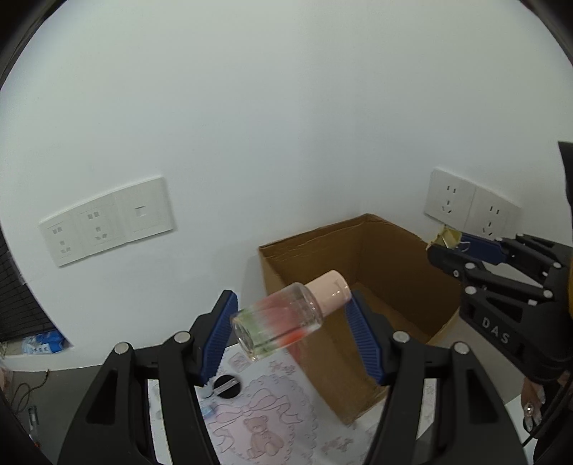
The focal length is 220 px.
> What's the range from the camera to the pink cap at column 331, row 292, in millimeters?
104
> am i right that the patterned mat at column 272, row 422 is further from camera than pixel column 276, row 302
Write 1 for yes and 0 for no.
1
> What is the distance between the camera and pixel column 203, row 188, in millimeters?
315
> Pixel column 370, row 248 — depth, in millimeters?
505
> distance camera pixel column 417, row 355
I need it in millimeters.
60
> Which object, pixel column 419, row 149 or pixel column 376, row 232, has more distance to the camera?
pixel column 376, row 232
> What's the depth to pixel column 238, row 234, in millimeters?
383
